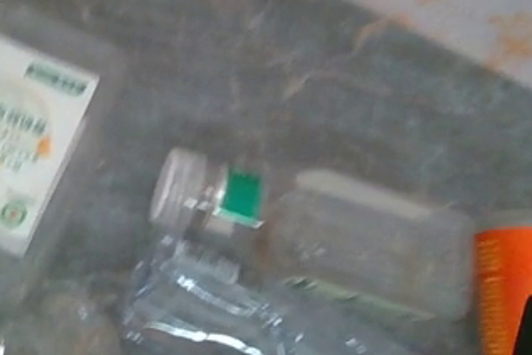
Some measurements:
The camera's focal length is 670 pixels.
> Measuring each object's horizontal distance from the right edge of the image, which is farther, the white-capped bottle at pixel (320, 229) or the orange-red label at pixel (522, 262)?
The white-capped bottle
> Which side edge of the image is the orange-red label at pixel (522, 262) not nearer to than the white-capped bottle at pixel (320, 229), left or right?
Left
